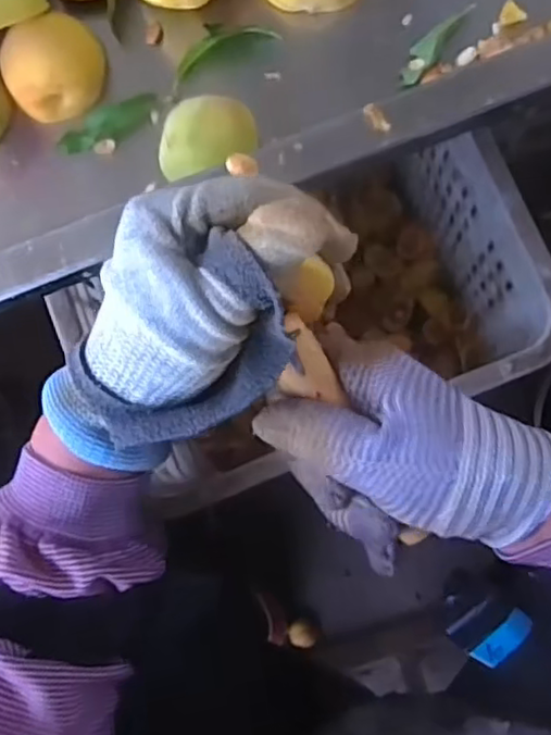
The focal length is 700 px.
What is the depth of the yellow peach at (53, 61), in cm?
42.4
